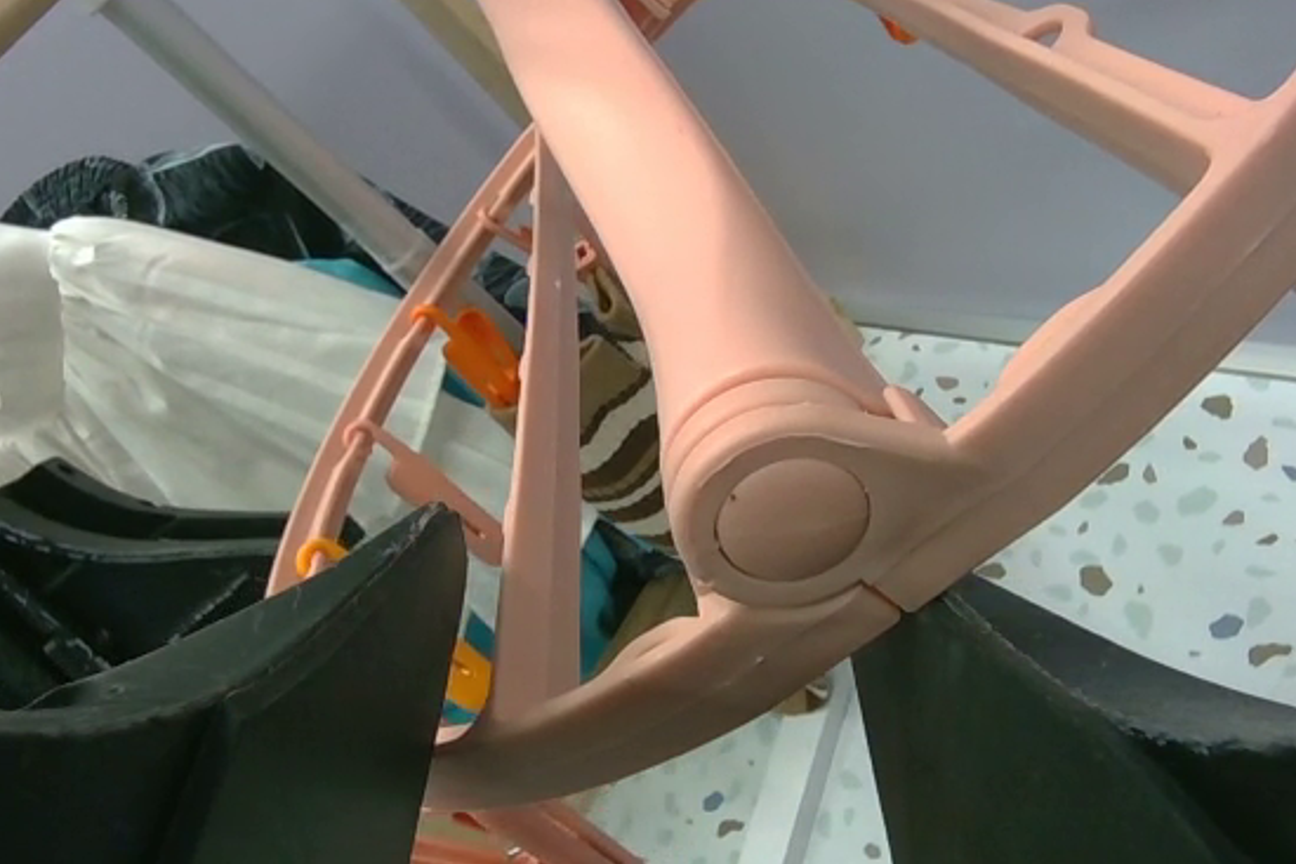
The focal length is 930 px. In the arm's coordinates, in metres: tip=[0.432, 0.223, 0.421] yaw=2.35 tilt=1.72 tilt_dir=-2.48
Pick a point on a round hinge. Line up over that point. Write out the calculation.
Round hinge: pixel (799, 512)
Where the gripper would land: below the image
Error right in the image ≈ 0.036 m
Error up in the image ≈ -0.032 m (measured parallel to the ground, though from here the point appears above the landing spot)
Image right, in the arm's axes = (cos(yaw), sin(yaw)) = (cos(2.35), sin(2.35)) = (-0.703, 0.711)
Image up, in the arm's axes = (-sin(yaw), cos(yaw)) = (-0.711, -0.703)
Move = error right * image right + error up * image up = 0.036 * (-0.703, 0.711) + (-0.032) * (-0.711, -0.703) = (-0.003, 0.048) m
Target = tip + move = (0.432, 0.223) + (-0.003, 0.048) = (0.429, 0.271) m
Distance to move = sqrt((-0.003)^2 + 0.048^2) = 0.048 m
Lined up before moving (within 0.02 m)? 0.048 >= 0.02, so no
